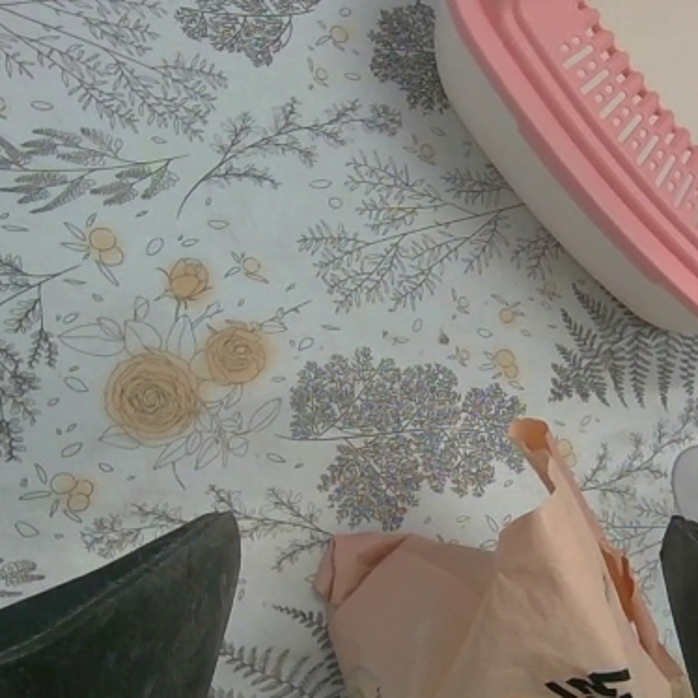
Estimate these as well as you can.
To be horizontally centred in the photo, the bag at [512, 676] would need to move left.
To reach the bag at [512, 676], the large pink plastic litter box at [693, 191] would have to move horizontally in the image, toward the left.
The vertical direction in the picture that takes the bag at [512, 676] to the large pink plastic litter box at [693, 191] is up.
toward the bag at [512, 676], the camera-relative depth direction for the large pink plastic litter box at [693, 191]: closer
